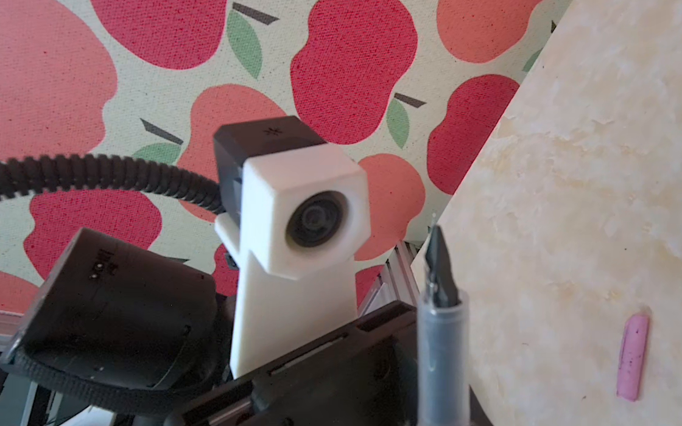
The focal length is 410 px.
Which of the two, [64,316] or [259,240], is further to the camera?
[64,316]

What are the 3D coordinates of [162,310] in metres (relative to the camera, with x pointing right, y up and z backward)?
(-0.074, -0.040, -0.203)

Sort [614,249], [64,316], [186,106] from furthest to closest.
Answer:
[186,106]
[614,249]
[64,316]

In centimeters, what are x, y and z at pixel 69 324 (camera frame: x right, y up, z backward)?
(-9.8, -4.0, -18.5)

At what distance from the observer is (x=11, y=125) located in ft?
1.761

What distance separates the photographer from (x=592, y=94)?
1.206 ft

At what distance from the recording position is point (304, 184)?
123 millimetres

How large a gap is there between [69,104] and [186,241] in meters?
0.195

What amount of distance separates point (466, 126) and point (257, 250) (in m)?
0.504

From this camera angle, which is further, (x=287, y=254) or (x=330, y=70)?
(x=330, y=70)

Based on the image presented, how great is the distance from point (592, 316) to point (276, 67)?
1.407 ft

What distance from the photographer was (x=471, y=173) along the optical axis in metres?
0.529

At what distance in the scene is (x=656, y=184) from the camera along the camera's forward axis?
0.277 metres

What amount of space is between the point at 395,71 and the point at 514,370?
14.46 inches

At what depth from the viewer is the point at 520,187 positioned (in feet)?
1.407

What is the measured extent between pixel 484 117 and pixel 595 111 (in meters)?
0.219

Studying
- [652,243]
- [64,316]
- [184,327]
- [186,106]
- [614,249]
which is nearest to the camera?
[64,316]

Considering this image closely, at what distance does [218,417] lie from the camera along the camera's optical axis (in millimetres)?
152

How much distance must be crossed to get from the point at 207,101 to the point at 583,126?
0.426 meters

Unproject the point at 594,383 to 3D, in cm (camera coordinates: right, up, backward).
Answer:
(19.9, -12.6, -28.3)

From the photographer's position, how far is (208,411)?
0.507 feet

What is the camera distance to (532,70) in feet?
1.538

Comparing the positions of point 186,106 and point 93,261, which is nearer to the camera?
point 93,261
